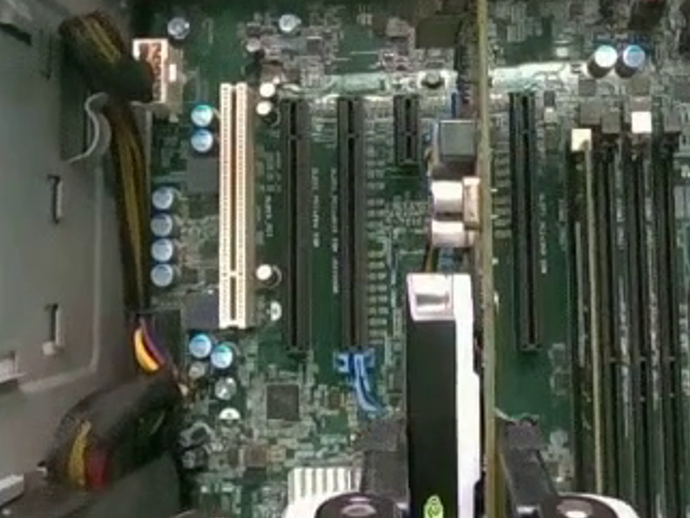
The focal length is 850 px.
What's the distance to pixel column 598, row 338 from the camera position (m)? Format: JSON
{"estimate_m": 0.295}

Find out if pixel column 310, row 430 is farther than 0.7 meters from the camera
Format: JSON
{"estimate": false}

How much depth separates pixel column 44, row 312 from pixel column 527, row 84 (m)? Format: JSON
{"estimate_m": 0.044}

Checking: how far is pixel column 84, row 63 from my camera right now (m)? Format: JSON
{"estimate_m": 0.253}

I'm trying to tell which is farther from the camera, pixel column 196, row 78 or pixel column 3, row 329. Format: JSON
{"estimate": "pixel column 196, row 78"}

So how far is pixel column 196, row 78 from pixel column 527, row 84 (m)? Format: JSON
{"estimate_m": 0.123}

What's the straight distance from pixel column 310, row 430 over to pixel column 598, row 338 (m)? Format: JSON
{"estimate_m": 0.107}

